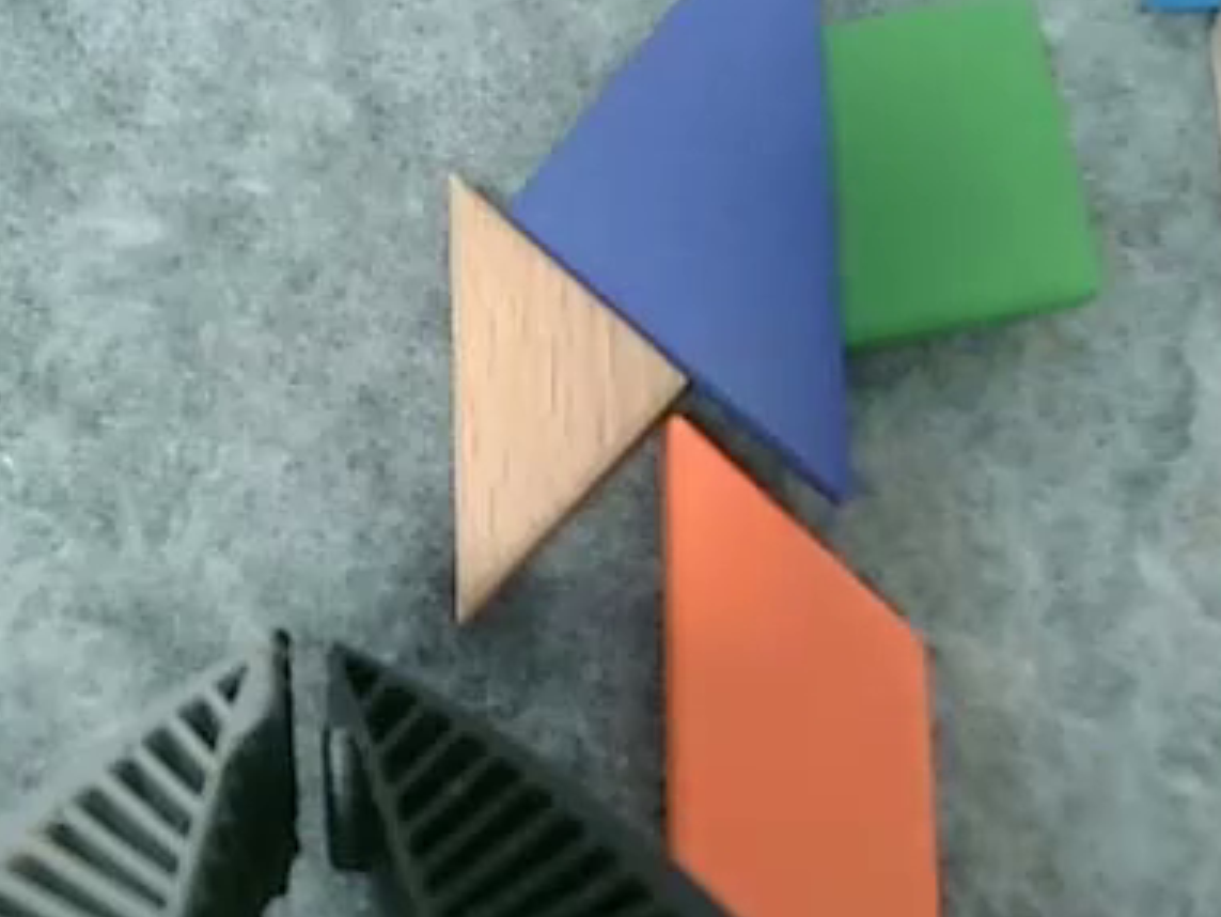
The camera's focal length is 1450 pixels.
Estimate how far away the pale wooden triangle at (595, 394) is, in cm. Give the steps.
True size ≈ 2.1 cm
Opposite edges: (456, 397), (680, 393)
Size in the image = √((680 - 456)² + (397 - 393)²) = 224 px
Depth = focal length × true size / size in the image = 1450 × 2.1 / 224 = 13.6 cm
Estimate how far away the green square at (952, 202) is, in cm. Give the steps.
True size ≈ 3.2 cm
Opposite edges: (914, 6), (976, 321)
Size in the image = √((976 - 914)² + (321 - 6)²) = 321 px
Depth = focal length × true size / size in the image = 1450 × 3.2 / 321 = 14.5 cm
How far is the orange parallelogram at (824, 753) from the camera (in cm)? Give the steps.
True size ≈ 2.3 cm
Opposite edges: (669, 761), (932, 749)
Size in the image = √((932 - 669)² + (761 - 749)²) = 263 px
Depth = focal length × true size / size in the image = 1450 × 2.3 / 263 = 12.7 cm
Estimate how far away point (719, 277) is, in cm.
13.6
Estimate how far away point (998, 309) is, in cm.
14.2
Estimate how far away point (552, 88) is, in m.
0.154
